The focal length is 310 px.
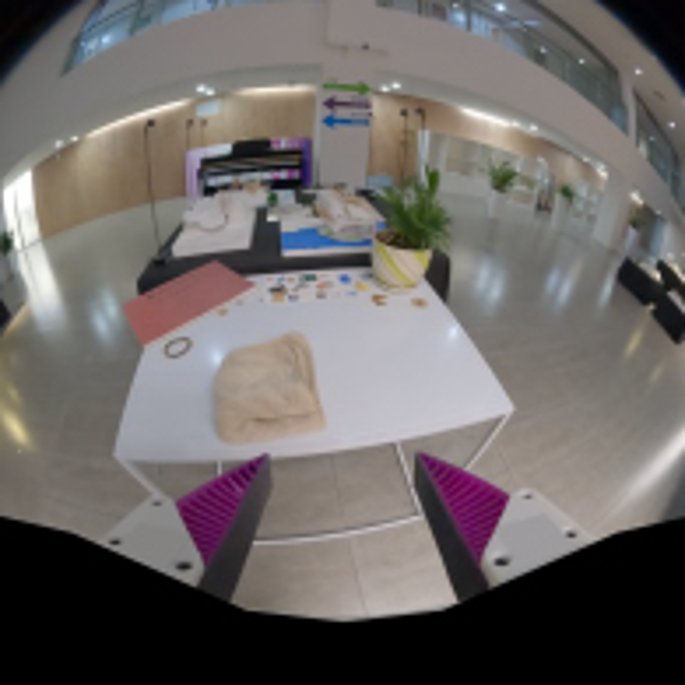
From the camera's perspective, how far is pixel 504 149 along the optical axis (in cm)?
530.0

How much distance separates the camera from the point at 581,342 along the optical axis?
2.130 metres

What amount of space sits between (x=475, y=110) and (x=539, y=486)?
6.619 meters

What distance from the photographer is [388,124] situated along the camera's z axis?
4868 millimetres

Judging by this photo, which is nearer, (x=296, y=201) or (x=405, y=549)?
(x=405, y=549)

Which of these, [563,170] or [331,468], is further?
[563,170]

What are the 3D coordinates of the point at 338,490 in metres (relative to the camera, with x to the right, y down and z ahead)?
(-0.016, 0.637, 1.225)

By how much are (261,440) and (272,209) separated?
1336 millimetres

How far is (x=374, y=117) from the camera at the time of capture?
4.737m

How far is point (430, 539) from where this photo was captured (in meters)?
1.040

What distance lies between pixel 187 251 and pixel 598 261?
6.389 meters

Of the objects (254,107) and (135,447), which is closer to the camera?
(135,447)

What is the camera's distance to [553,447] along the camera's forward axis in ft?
4.496

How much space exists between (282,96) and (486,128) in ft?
14.307

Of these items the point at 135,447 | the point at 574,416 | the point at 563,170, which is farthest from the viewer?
the point at 563,170

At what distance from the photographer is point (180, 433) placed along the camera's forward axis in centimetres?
49.4

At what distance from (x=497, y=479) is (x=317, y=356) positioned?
1188mm

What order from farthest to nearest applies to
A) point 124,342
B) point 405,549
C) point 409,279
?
point 124,342 > point 405,549 > point 409,279

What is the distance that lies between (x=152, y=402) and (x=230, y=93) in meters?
5.961

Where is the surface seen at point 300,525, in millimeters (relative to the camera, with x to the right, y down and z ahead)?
(-173, 744, 1087)

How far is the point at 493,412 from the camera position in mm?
575

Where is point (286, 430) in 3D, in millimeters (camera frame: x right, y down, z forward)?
(-97, 151, 511)

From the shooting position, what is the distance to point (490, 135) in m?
5.081
